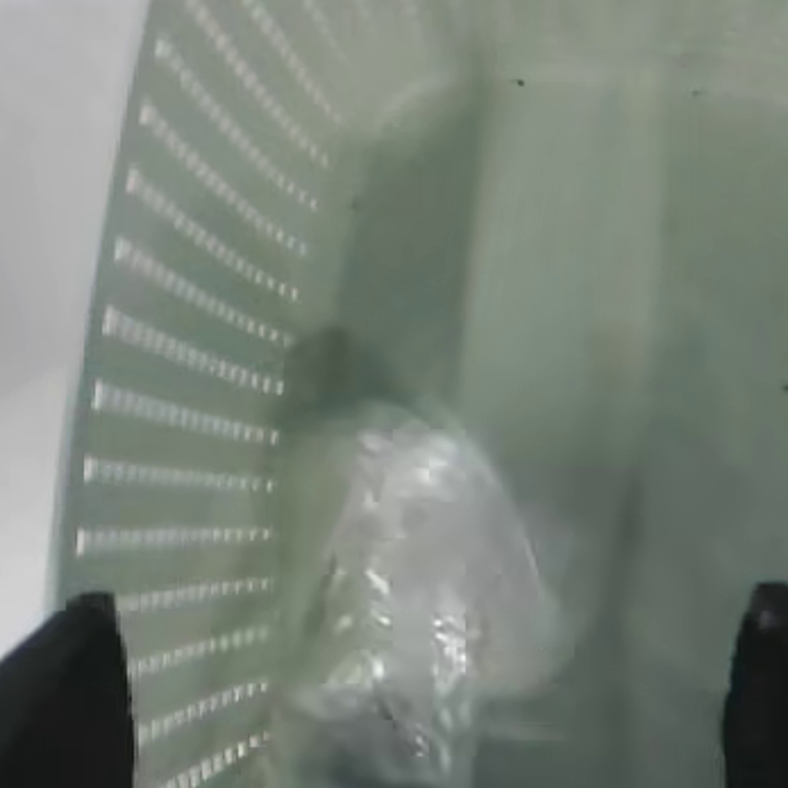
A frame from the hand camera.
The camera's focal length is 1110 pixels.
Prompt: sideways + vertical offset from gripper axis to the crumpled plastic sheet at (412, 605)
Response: left 0.1 cm, down 6.8 cm

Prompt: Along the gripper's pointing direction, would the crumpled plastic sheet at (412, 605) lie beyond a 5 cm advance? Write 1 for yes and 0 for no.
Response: 1

